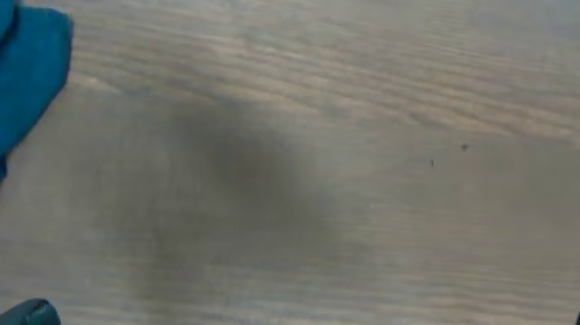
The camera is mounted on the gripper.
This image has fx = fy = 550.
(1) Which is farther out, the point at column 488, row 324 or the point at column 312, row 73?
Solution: the point at column 312, row 73
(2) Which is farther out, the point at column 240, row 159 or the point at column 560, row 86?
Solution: the point at column 560, row 86
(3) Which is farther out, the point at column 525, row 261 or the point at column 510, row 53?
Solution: the point at column 510, row 53
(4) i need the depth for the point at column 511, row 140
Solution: about 487 mm
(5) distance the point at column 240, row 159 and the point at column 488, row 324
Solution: about 225 mm
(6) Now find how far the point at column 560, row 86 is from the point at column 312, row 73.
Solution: about 257 mm
